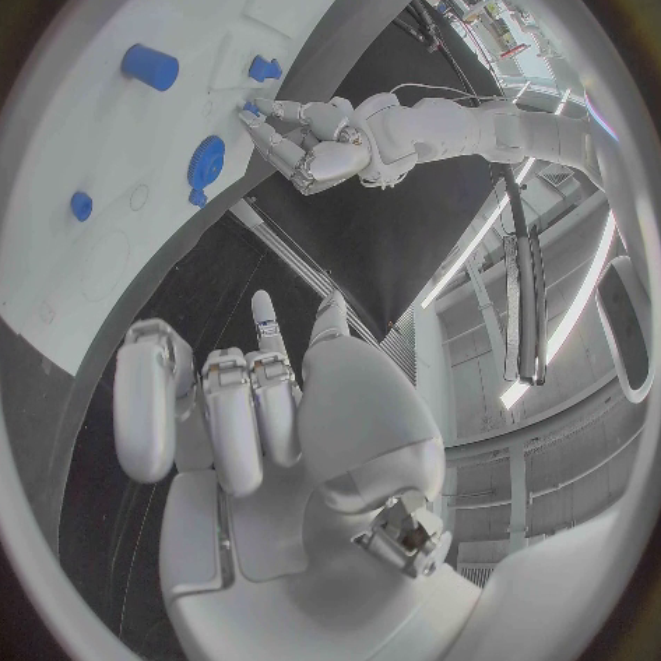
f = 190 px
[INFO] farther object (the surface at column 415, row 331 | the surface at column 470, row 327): surface at column 470, row 327
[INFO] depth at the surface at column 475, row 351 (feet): 7.3
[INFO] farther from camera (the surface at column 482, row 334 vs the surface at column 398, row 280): surface at column 482, row 334
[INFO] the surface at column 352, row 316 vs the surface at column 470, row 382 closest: surface at column 352, row 316
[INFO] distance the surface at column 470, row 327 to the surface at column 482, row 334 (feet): 0.8
